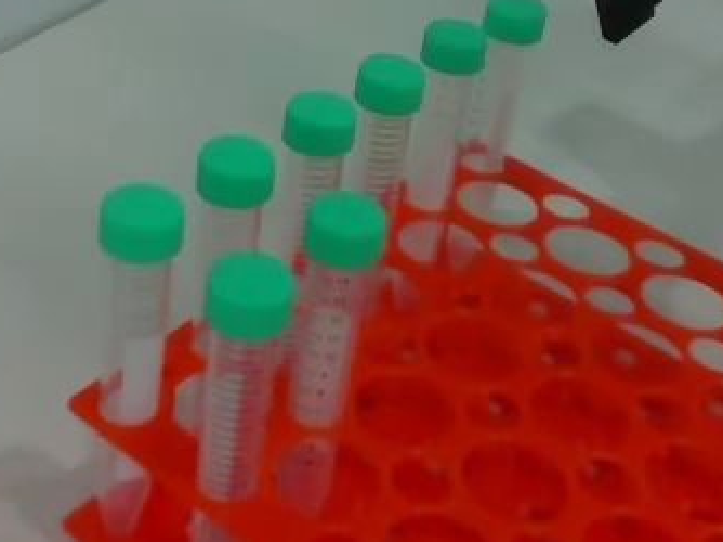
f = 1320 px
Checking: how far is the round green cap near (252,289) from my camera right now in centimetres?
The camera is 29.1 centimeters from the round green cap near (252,289).
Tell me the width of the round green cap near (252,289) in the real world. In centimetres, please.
2.0 centimeters, roughly.
